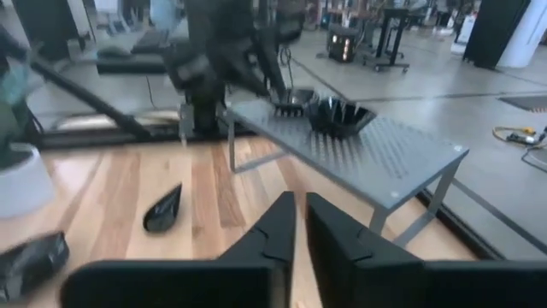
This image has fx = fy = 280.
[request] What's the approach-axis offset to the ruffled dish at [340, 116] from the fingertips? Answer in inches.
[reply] 12.5 inches in the pointing direction.
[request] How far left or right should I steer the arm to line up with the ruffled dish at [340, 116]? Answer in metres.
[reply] My estimate is 0.090 metres right.
